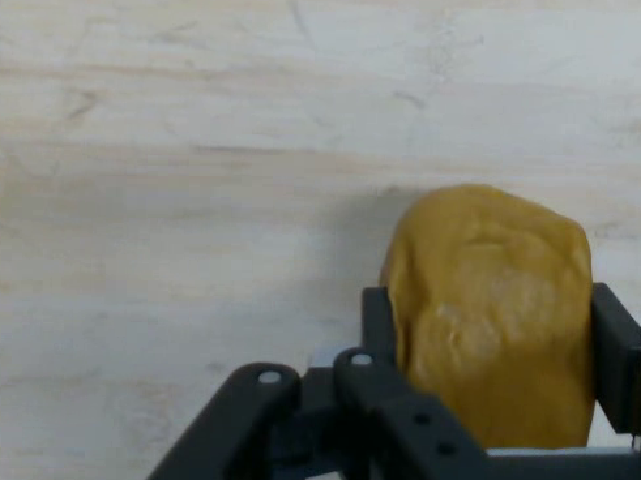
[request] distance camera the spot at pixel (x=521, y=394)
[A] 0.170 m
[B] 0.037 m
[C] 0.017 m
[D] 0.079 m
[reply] [A]
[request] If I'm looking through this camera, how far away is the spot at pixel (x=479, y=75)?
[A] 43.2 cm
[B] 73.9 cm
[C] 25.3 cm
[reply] [C]
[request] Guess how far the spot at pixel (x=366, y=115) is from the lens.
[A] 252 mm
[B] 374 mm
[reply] [A]
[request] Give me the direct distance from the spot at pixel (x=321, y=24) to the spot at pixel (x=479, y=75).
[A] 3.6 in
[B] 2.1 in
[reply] [B]
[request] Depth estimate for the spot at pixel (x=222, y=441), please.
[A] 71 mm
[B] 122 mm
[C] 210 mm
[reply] [B]
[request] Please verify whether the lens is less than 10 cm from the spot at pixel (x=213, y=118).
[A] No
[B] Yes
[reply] [A]
